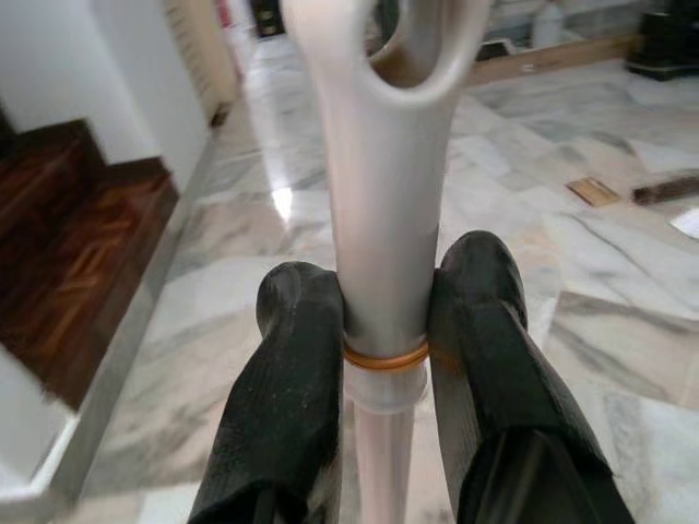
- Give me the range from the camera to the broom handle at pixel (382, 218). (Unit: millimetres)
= 76
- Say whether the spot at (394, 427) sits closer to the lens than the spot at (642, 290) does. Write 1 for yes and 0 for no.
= 1
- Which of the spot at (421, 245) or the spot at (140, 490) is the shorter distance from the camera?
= spot at (421, 245)
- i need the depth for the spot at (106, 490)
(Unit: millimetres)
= 878
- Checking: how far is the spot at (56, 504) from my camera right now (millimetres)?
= 837
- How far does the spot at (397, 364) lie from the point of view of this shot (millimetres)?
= 98
